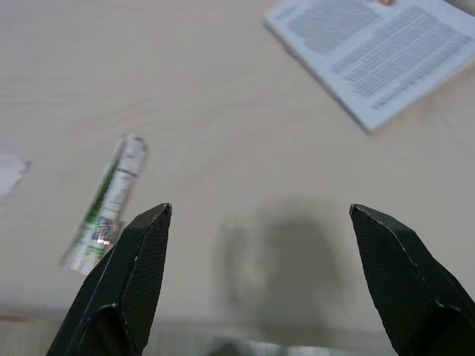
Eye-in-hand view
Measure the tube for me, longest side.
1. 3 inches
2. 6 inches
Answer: 2. 6 inches
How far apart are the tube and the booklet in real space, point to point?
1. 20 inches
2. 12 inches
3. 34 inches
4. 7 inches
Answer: 2. 12 inches
